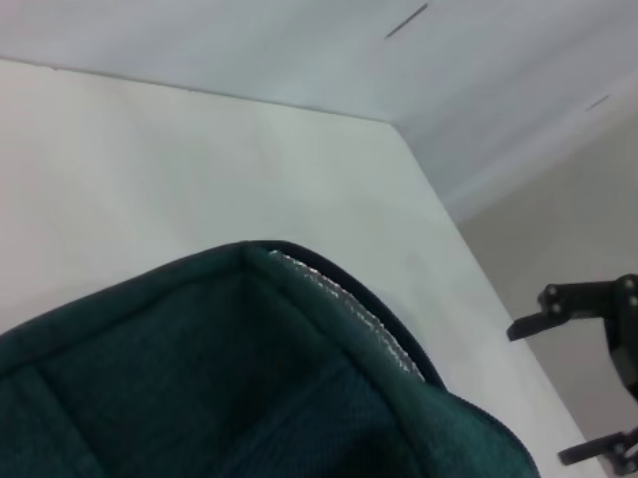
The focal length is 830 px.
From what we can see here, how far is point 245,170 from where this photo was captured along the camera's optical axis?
0.612m

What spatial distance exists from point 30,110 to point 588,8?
23.69 inches

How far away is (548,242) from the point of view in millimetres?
1508

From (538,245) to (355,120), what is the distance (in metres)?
0.788

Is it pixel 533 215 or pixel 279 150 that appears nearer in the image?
pixel 279 150

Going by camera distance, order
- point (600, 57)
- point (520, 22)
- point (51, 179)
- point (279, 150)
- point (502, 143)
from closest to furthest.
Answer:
point (51, 179)
point (279, 150)
point (520, 22)
point (600, 57)
point (502, 143)

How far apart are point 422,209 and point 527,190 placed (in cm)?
73.9

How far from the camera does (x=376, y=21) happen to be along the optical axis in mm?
642

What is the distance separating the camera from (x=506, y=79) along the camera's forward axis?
0.940 m

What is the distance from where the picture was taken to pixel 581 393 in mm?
1476

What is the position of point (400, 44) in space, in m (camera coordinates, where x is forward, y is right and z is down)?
(0.708, 0.069, -0.167)

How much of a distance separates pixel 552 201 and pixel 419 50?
83.6 centimetres

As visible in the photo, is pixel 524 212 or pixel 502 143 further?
pixel 524 212

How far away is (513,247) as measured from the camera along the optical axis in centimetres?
154.3

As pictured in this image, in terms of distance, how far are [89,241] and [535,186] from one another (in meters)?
1.196

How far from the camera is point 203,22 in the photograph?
1.716ft

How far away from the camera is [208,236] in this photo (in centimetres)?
53.2

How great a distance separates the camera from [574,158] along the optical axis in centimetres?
148.4

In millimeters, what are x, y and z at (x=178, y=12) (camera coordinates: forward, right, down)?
(499, -85, -138)

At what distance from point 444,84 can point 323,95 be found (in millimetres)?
179

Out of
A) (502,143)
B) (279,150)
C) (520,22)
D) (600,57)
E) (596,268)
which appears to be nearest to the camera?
(279,150)

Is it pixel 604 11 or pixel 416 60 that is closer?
pixel 416 60

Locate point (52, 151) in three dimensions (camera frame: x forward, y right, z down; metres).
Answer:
(0.457, -0.148, -0.049)
